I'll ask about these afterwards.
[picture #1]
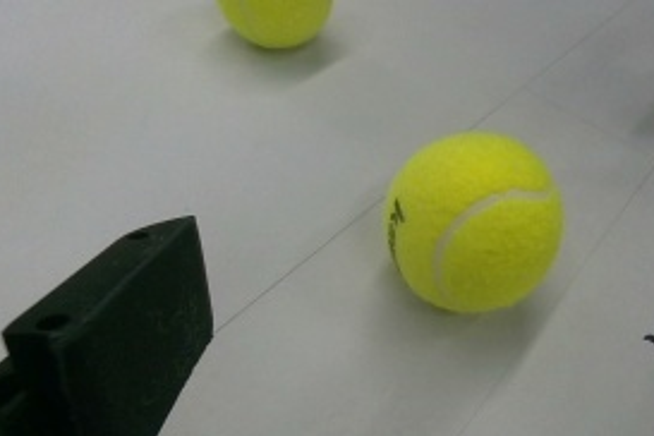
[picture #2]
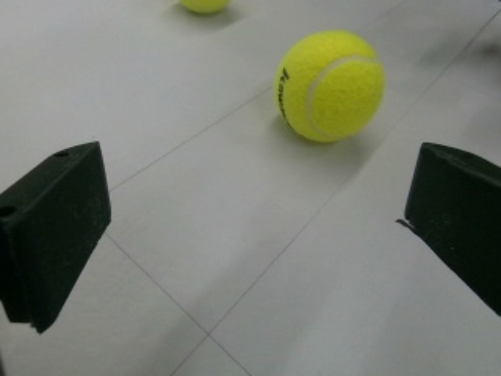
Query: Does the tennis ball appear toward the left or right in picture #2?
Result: right
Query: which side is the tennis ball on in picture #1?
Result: right
